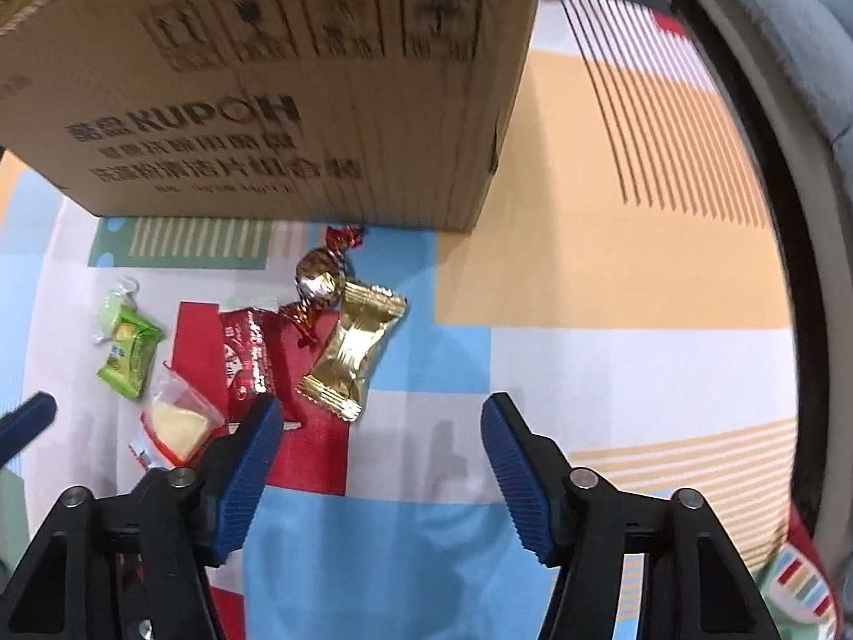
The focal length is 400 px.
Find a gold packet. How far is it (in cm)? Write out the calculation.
Location: (338, 378)
Endpoints: (325, 407), (380, 287)
Apparent span = sqrt((380 - 325)**2 + (407 - 287)**2) = 132 px
True span ~ 5.9 cm
Distance from the camera = focal length * true span / apparent span = 400 * 5.9 / 132 = 17.9 cm
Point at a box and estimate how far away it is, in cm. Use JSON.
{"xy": [285, 33], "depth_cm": 7.9}
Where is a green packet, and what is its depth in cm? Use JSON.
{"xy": [135, 338], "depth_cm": 17.6}
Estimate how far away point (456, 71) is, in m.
0.09
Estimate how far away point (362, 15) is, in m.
0.07
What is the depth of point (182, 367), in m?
0.18
